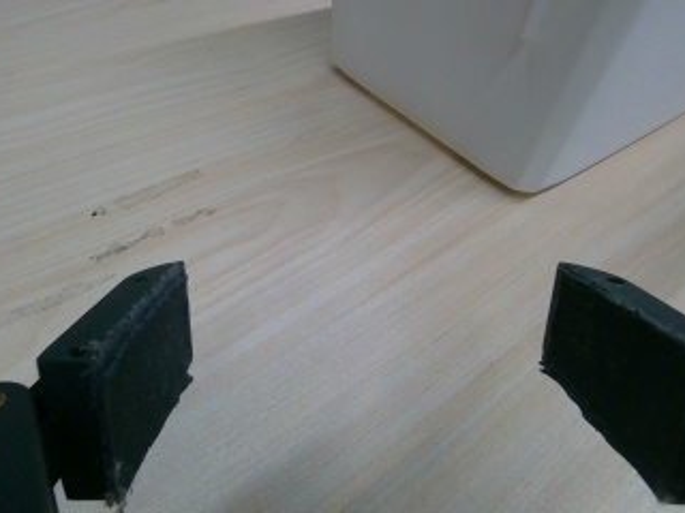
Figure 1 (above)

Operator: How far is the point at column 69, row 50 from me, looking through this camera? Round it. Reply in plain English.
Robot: The point at column 69, row 50 sits 28 centimetres from the camera.
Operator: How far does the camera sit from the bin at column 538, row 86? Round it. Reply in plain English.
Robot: The bin at column 538, row 86 has a depth from the camera of 18 centimetres.
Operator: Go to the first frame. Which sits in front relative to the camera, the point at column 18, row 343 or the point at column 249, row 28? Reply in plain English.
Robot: Of the point at column 18, row 343 and the point at column 249, row 28, the shallower in depth is the point at column 18, row 343.
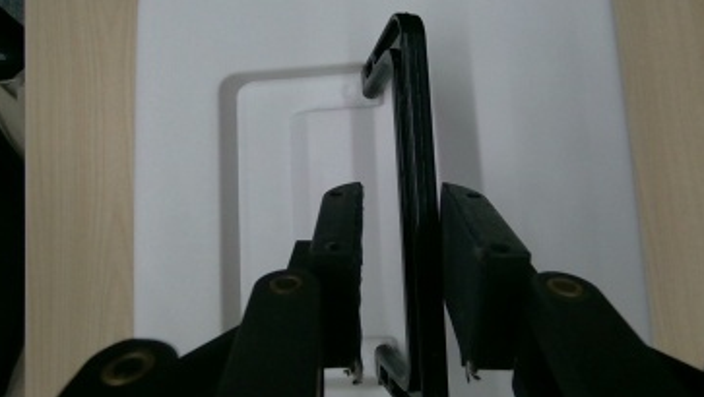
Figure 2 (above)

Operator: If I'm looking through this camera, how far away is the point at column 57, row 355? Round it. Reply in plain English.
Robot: The depth of the point at column 57, row 355 is 30 centimetres.
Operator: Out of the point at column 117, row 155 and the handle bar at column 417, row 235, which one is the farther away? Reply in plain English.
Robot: As for the point at column 117, row 155 and the handle bar at column 417, row 235, the farther away is the point at column 117, row 155.
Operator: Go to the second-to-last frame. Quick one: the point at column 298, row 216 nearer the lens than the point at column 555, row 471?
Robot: no
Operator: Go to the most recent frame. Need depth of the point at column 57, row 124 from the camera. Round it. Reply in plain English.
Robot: The point at column 57, row 124 lies at roughly 31 centimetres from the camera.
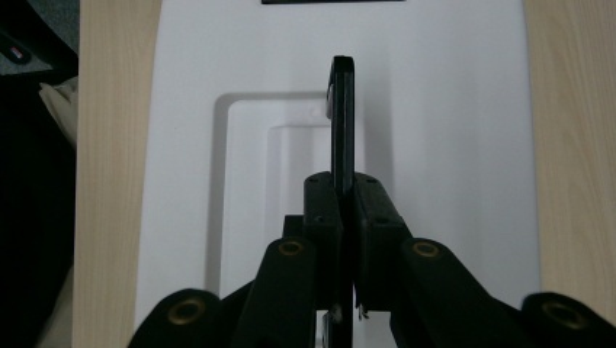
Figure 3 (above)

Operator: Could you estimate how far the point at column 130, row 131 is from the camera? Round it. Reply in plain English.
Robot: The point at column 130, row 131 appears at a camera distance of 32 centimetres.
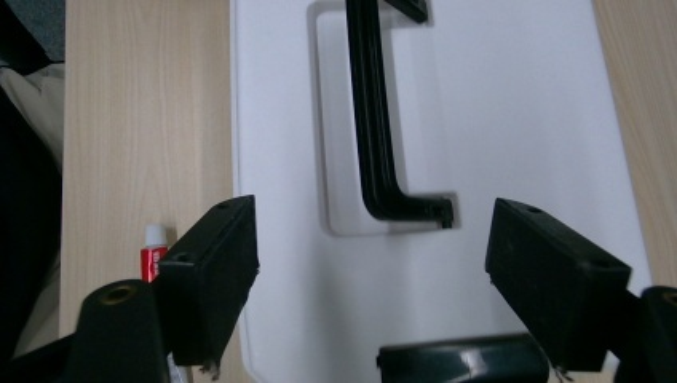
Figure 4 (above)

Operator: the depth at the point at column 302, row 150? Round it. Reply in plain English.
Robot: The point at column 302, row 150 lies at roughly 15 centimetres from the camera.
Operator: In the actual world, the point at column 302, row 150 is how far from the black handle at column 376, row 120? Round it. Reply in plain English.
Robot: Measured point to point, the point at column 302, row 150 and the black handle at column 376, row 120 are 3 centimetres apart.
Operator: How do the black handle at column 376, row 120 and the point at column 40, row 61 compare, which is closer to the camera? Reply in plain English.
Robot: Depth-wise, of the black handle at column 376, row 120 and the point at column 40, row 61, the nearer is the black handle at column 376, row 120.
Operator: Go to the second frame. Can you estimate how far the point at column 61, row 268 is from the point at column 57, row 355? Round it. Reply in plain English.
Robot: The distance of the point at column 57, row 355 from the point at column 61, row 268 is about 6 centimetres.
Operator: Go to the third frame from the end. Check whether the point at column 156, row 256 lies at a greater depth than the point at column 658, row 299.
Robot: no
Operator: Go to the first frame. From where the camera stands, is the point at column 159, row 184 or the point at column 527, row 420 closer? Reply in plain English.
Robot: Of the point at column 159, row 184 and the point at column 527, row 420, the shallower in depth is the point at column 527, row 420.
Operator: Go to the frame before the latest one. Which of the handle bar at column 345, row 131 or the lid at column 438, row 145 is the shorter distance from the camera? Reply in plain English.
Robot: Of the handle bar at column 345, row 131 and the lid at column 438, row 145, nearest the camera position is the handle bar.
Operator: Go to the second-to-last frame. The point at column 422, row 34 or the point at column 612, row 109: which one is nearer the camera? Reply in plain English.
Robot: From the camera's viewpoint, the closer of the point at column 422, row 34 and the point at column 612, row 109 is the point at column 422, row 34.
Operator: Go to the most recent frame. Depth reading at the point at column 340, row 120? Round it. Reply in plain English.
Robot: Along the camera's viewing axis, the point at column 340, row 120 is 15 centimetres out.
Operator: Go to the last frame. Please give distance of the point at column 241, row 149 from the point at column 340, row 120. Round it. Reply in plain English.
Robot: Straight-line distance, the point at column 241, row 149 to the point at column 340, row 120: 4 centimetres.
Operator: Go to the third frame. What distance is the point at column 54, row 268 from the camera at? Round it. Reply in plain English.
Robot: The point at column 54, row 268 appears at a camera distance of 37 centimetres.
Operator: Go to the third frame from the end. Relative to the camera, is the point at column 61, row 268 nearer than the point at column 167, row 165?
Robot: no
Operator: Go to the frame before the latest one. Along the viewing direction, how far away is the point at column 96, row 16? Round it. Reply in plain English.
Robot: From where the picture was taken, the point at column 96, row 16 is about 33 centimetres away.
